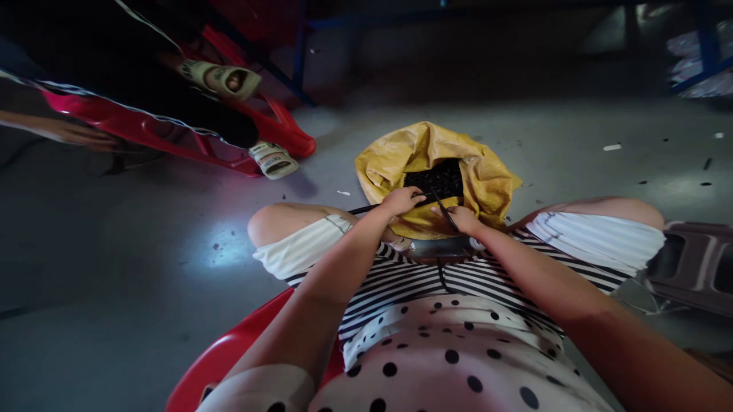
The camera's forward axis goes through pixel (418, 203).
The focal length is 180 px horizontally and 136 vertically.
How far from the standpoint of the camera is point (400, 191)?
413mm

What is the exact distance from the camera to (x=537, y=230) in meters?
0.356

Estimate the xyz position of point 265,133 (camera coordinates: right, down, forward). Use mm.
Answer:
(-575, -349, 680)

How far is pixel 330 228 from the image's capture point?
13.68 inches

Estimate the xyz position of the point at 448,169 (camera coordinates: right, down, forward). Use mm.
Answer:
(105, -163, 649)

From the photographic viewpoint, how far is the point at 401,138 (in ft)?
1.942

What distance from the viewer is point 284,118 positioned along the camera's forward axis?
775 mm

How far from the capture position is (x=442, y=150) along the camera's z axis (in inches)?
20.65

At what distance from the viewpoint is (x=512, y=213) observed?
2.718ft

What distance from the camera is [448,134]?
0.485 m

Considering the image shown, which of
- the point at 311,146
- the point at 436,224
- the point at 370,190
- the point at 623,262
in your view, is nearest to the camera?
the point at 623,262

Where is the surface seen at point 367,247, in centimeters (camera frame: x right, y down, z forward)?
(-8.9, 10.1, 31.6)

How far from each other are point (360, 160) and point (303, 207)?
362 mm

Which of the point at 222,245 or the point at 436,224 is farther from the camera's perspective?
the point at 222,245

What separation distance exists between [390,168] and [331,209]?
0.264m

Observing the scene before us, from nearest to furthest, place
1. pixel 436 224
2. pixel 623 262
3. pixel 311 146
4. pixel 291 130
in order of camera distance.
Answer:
pixel 623 262
pixel 436 224
pixel 291 130
pixel 311 146

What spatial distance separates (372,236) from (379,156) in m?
0.418

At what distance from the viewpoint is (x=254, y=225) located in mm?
319

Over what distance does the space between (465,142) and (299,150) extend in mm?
799

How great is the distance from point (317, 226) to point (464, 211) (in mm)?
307

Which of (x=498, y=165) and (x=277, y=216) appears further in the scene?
(x=498, y=165)

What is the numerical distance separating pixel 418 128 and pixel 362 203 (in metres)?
0.534

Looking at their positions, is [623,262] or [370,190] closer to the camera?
[623,262]
